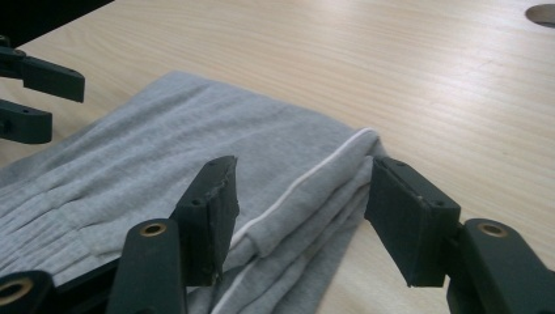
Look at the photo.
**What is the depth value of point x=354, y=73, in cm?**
25.5

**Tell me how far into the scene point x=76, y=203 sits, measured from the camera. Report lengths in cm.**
19.2

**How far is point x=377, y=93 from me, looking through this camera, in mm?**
235

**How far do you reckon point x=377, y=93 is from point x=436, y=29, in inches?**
4.6

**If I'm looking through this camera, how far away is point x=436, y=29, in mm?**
283

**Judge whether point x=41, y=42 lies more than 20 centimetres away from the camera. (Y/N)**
Y

